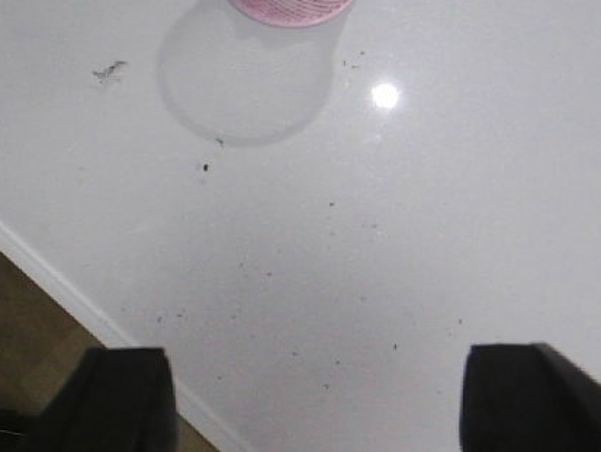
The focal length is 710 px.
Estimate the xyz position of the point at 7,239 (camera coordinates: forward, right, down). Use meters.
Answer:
(0.337, -0.137, 0.006)

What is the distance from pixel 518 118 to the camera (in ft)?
1.242

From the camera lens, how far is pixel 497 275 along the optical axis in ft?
1.133

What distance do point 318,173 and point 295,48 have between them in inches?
2.96

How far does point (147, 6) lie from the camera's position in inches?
15.30

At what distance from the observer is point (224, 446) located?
1.016 feet

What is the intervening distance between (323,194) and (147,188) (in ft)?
0.284

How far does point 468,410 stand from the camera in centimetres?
10.9

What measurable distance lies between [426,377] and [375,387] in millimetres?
24

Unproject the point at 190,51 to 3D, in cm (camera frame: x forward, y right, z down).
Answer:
(38.0, -5.9, -9.3)

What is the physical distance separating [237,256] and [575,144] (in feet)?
0.612

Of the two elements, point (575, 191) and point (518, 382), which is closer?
point (518, 382)

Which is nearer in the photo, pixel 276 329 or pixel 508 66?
pixel 276 329

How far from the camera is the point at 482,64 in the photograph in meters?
0.389

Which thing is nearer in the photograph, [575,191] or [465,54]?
[575,191]

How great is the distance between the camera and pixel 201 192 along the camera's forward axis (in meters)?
0.351

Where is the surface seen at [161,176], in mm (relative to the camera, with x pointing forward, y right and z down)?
(353, -69, -24)

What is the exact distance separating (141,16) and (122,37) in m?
0.016

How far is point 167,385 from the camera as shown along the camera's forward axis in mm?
107

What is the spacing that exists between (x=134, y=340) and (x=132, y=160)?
0.090 m

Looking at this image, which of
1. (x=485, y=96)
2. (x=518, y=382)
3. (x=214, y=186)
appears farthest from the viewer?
(x=485, y=96)

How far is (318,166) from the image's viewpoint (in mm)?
361

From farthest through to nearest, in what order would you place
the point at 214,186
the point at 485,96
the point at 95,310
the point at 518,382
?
1. the point at 485,96
2. the point at 214,186
3. the point at 95,310
4. the point at 518,382
